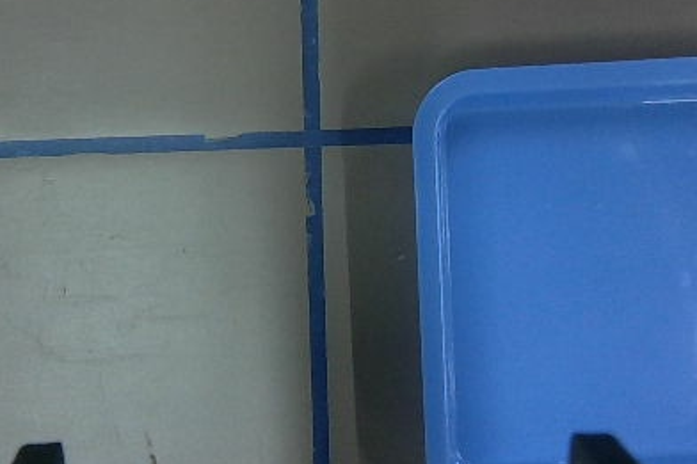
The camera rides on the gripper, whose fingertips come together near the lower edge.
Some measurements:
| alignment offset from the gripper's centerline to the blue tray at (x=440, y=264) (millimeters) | right by 96, then down by 36 |
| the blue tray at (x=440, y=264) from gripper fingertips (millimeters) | 326 |
